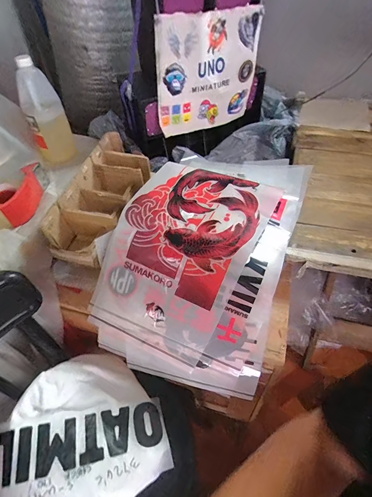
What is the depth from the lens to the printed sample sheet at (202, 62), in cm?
73.2
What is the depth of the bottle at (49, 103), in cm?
69.6
